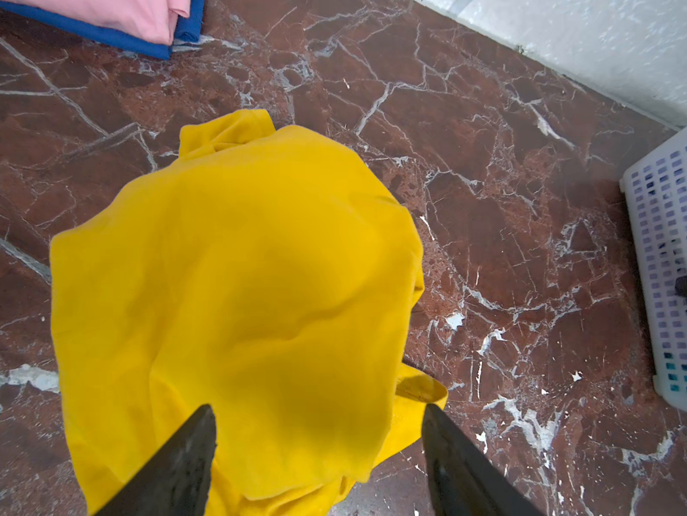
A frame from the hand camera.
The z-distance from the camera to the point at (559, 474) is 11.8 in.
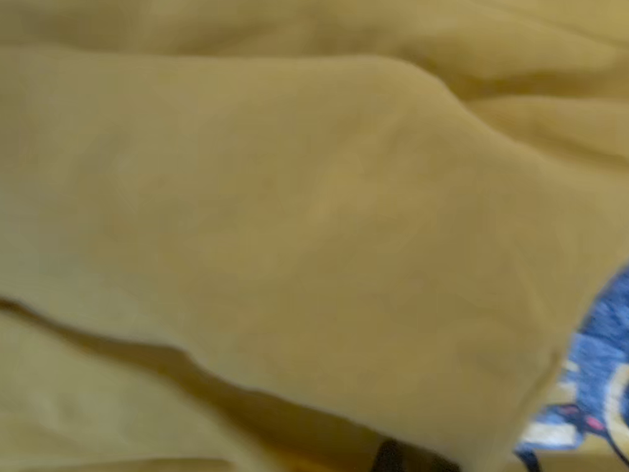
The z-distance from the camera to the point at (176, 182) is 3.4 in.
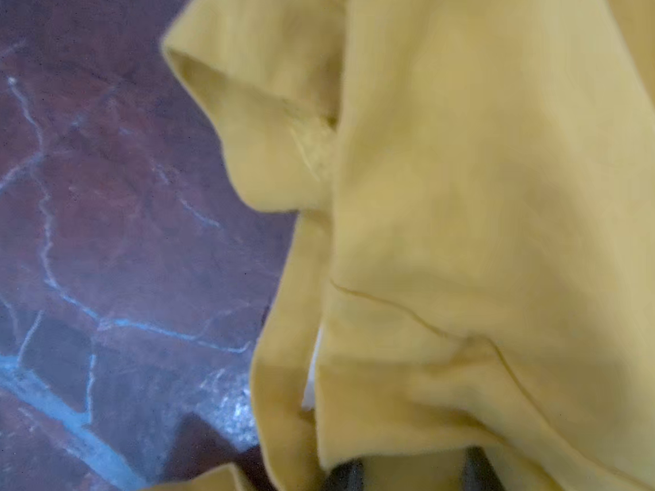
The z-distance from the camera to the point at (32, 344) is 4.4 in.
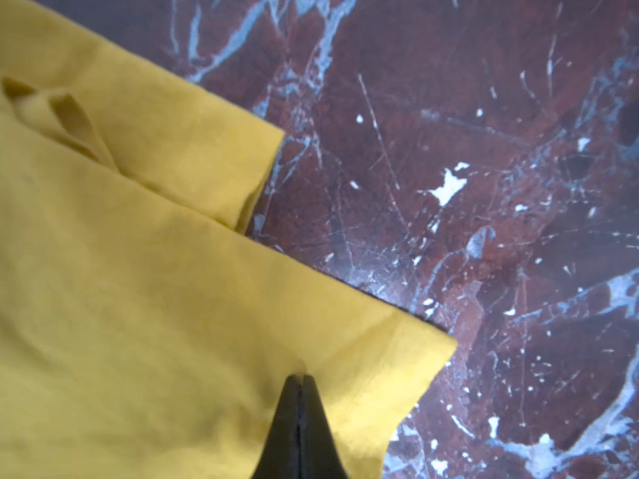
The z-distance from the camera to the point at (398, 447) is 4.5 in.
